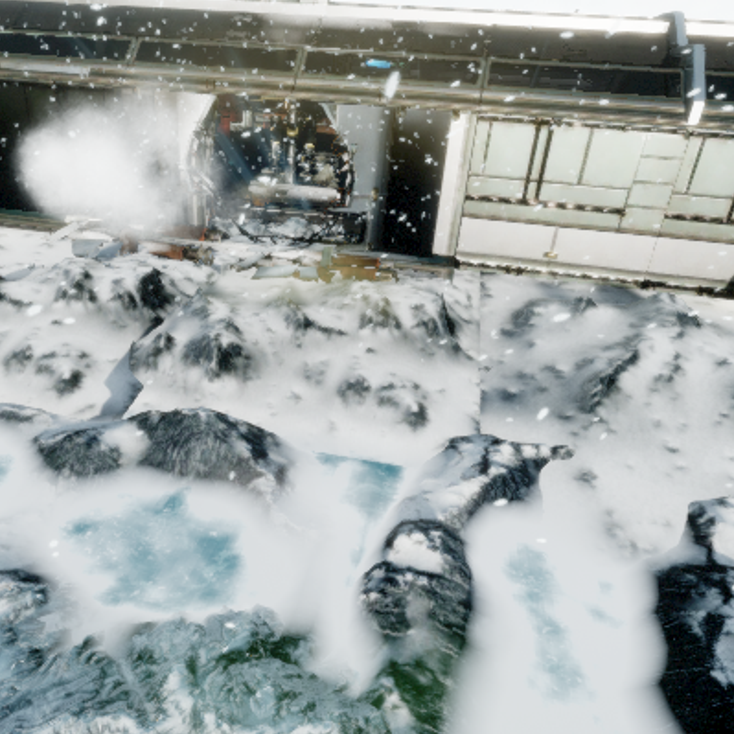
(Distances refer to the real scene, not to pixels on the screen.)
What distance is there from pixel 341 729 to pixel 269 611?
147 centimetres

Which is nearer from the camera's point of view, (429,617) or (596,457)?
(429,617)

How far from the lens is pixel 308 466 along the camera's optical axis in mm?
7364

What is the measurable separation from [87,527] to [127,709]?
2.79 meters

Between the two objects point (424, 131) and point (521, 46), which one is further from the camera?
point (521, 46)

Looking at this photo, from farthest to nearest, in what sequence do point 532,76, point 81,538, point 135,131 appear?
point 532,76, point 135,131, point 81,538

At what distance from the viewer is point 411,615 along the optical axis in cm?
523

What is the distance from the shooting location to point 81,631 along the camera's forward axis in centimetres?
488

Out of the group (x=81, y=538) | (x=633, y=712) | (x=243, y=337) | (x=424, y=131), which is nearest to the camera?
(x=633, y=712)

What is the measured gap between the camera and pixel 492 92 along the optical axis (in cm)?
1136

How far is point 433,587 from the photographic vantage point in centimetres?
543

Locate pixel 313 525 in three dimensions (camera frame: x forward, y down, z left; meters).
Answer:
(6.41, 1.75, 0.61)

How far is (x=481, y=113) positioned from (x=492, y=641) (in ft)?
30.1

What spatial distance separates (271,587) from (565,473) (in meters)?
3.97

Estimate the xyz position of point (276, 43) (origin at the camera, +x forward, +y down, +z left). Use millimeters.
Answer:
(12857, -7039, 2005)

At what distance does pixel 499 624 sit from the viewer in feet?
18.2

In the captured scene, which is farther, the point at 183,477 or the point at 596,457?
the point at 596,457

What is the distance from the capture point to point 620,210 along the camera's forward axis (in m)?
11.4

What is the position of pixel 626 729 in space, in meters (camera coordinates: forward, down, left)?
(4.88, 2.94, -2.08)

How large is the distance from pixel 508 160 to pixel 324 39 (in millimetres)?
5035

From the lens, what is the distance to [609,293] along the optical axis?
11.7m

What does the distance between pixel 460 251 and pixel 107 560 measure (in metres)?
8.83

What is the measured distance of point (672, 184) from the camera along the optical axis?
36.5 ft
